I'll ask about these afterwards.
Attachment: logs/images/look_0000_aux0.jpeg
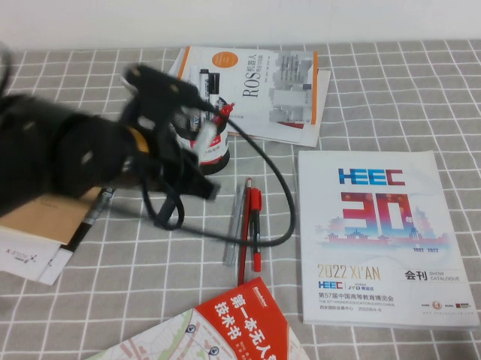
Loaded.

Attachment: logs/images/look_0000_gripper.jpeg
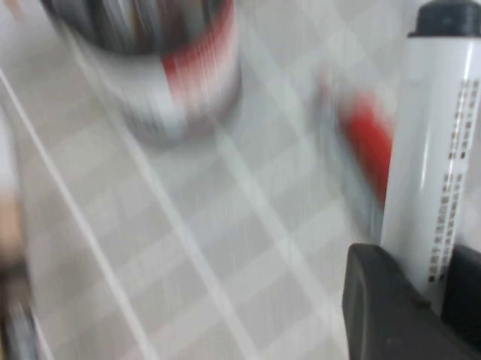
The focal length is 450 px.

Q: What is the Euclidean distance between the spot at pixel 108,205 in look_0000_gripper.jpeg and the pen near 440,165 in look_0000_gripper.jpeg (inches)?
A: 9.0
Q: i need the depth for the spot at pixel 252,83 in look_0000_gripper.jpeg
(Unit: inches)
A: 11.9
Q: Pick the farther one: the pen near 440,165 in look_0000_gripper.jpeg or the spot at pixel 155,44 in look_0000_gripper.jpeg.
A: spot at pixel 155,44 in look_0000_gripper.jpeg
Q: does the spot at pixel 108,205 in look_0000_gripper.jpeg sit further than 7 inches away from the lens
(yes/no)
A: Yes.
